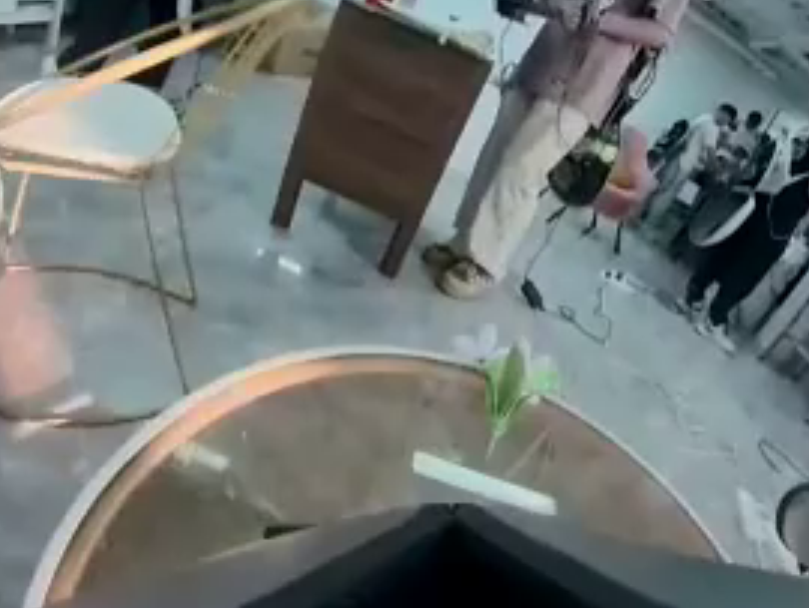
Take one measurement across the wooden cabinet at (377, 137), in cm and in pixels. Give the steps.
Physical size ≈ 45.9 cm
Edges: (302, 104), (445, 167)
Apparent size = sqrt((445 - 302)^2 + (167 - 104)^2) = 156 px
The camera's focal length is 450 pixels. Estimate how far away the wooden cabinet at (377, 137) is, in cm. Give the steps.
Depth = focal length * physical size / apparent size = 450 * 45.9 / 156 = 132.4 cm
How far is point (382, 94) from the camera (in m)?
1.223
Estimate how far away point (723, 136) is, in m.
3.727
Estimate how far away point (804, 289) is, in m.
2.764
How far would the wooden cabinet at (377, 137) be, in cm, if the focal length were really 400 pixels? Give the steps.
Depth = focal length * physical size / apparent size = 400 * 45.9 / 156 = 117.7 cm
